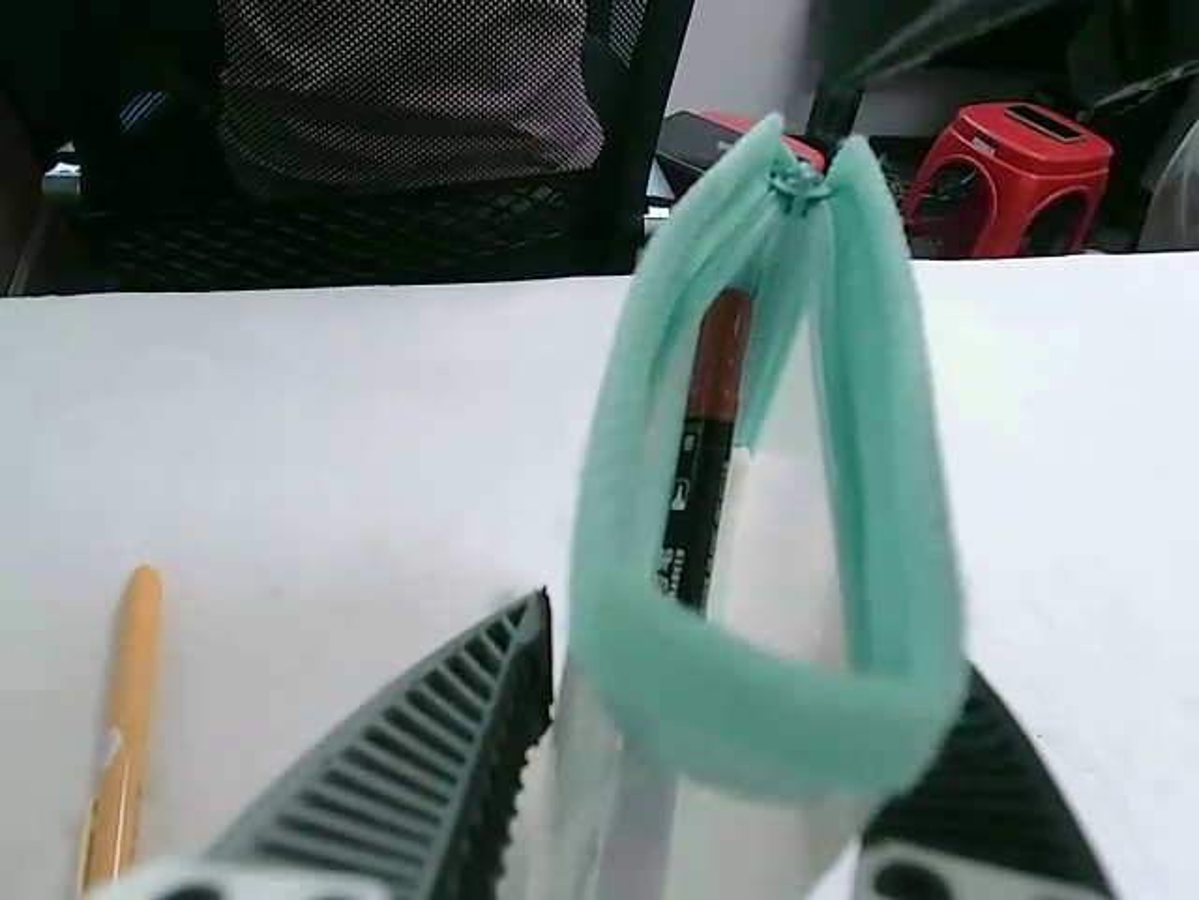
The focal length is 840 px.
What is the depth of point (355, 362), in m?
0.409
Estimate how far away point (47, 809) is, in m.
0.255
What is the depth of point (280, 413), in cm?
38.2
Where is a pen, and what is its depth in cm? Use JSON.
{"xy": [109, 829], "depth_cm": 24.7}
